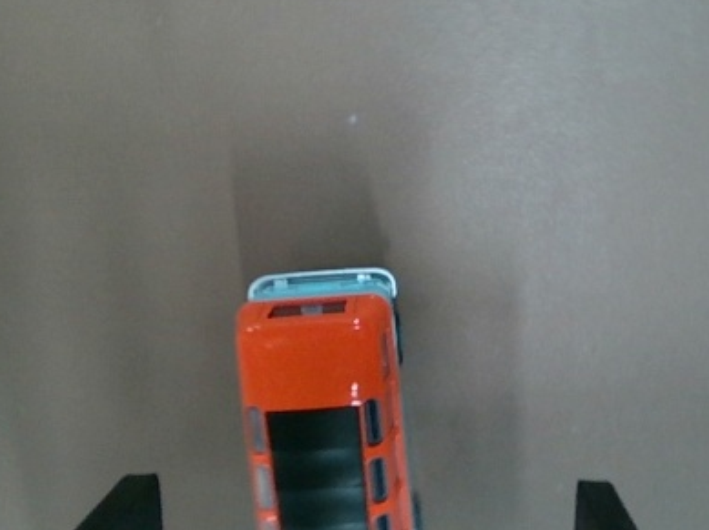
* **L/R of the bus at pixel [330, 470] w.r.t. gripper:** left
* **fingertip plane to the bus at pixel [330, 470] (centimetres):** 3.3
